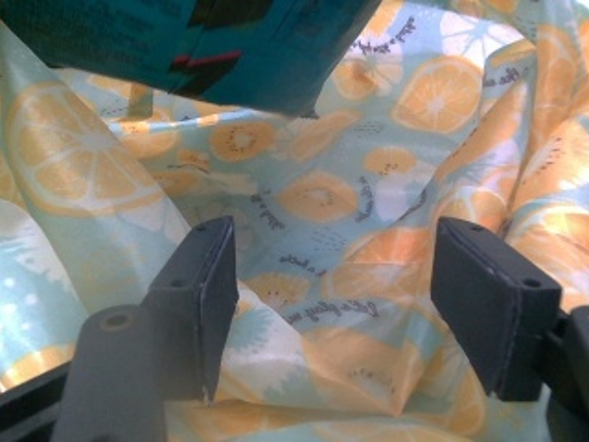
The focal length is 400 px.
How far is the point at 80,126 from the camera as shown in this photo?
9.0 centimetres

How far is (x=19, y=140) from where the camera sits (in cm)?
8.5

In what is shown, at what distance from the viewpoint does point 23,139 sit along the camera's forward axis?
85 millimetres

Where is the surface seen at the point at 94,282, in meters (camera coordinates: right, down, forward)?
(-0.041, 0.013, 0.083)

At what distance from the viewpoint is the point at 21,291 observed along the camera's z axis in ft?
0.253

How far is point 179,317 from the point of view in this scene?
0.070 m

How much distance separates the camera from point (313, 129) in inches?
8.80

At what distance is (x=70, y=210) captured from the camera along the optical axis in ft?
0.281

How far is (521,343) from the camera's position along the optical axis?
6.5cm

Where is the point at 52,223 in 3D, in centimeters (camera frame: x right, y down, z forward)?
(-5.1, 0.1, 8.5)

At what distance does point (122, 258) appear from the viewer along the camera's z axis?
0.083m

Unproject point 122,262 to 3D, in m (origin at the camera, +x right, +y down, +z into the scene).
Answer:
(-0.035, 0.009, 0.083)
